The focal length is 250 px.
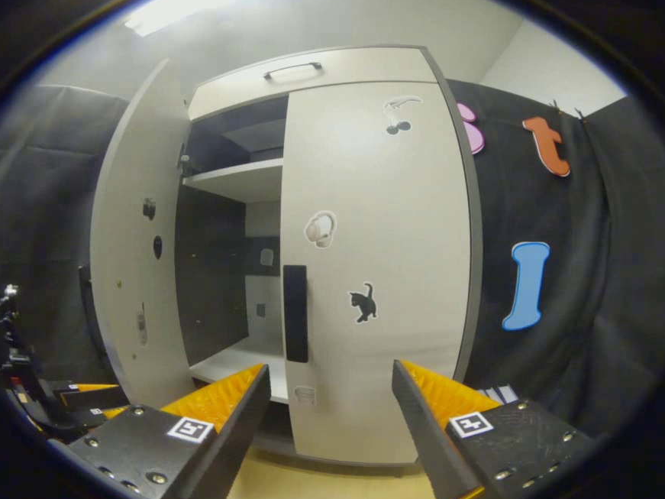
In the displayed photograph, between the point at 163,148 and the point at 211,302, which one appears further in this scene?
the point at 211,302

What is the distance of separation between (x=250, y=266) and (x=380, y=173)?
523 mm

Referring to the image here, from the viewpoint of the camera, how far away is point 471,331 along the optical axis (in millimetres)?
284

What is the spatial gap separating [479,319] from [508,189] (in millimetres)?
452

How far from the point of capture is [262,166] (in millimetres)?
385

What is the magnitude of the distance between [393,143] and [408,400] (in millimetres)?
341

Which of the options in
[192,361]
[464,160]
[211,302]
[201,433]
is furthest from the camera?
[211,302]

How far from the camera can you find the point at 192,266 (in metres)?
0.46

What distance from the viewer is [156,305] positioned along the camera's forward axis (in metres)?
0.35

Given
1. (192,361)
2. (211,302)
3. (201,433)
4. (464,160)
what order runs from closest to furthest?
(201,433) → (464,160) → (192,361) → (211,302)

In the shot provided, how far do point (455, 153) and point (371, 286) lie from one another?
0.24 meters

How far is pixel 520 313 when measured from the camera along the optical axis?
569 millimetres

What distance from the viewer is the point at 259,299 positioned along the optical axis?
691mm

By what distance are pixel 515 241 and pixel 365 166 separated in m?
0.56

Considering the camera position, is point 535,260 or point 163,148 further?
point 535,260

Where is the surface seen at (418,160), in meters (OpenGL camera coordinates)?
(0.120, 0.142, -0.304)

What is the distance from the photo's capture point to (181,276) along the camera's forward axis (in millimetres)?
428

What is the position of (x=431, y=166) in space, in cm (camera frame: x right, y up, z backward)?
(13.6, 13.0, -29.9)

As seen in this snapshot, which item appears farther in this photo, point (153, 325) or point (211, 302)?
point (211, 302)

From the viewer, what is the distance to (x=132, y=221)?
0.29 metres

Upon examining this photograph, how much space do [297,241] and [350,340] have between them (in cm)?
17.9

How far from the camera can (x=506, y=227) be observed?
0.58 m

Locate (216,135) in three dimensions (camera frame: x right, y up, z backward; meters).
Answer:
(-0.281, 0.323, -0.492)
